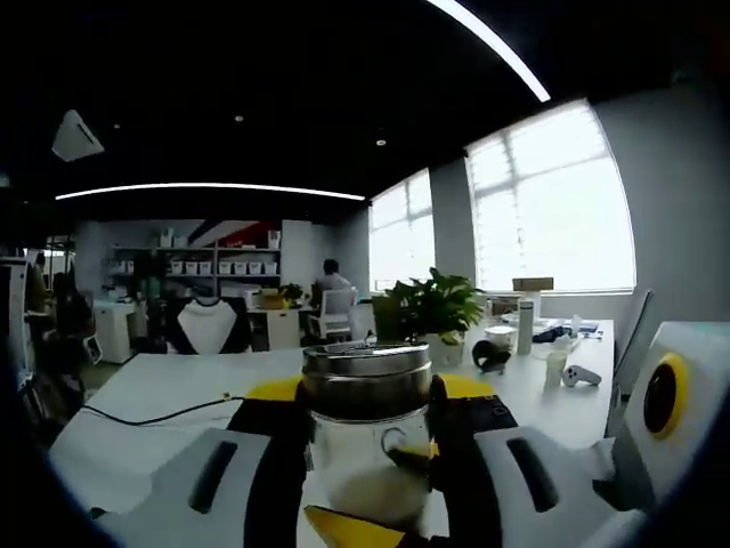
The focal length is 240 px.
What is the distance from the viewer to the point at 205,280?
4002 mm

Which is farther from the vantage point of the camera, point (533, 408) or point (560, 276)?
point (560, 276)

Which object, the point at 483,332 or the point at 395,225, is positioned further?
the point at 395,225

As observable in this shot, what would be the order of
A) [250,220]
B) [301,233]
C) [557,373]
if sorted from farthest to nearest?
[301,233]
[250,220]
[557,373]

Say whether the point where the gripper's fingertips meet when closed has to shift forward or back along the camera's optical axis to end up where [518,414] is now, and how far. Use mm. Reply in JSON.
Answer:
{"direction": "forward", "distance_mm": 281}

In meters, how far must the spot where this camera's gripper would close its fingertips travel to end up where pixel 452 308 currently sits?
0.753

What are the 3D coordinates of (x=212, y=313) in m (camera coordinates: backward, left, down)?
(-0.994, 0.799, 0.209)

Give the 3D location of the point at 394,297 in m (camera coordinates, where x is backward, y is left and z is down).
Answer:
(-0.958, -0.086, 0.104)

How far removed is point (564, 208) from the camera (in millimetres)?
1595

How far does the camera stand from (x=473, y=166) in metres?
2.481

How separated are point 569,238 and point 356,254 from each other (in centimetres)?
388.1

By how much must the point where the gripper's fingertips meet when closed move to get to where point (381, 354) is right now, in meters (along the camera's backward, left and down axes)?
(0.044, -0.006, -0.022)

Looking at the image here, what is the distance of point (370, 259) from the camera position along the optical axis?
4483mm

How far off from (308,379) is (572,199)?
2.388 metres

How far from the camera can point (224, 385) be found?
584 millimetres

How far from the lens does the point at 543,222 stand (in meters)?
1.797

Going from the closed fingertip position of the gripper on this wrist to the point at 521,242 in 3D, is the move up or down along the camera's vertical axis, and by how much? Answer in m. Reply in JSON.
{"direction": "up", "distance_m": 0.332}

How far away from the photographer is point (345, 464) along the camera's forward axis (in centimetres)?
7.2

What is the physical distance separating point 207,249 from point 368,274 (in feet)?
11.146

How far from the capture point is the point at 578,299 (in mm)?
1479

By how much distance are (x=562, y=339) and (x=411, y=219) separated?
2.965 metres

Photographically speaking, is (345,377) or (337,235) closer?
(345,377)

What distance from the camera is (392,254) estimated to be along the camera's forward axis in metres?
3.908

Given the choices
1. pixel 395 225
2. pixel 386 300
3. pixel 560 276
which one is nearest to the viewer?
pixel 386 300

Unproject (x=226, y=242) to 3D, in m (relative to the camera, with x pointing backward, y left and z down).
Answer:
(-4.380, 3.092, -0.607)

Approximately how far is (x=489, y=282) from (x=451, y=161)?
1567mm

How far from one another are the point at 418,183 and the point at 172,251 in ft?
16.180
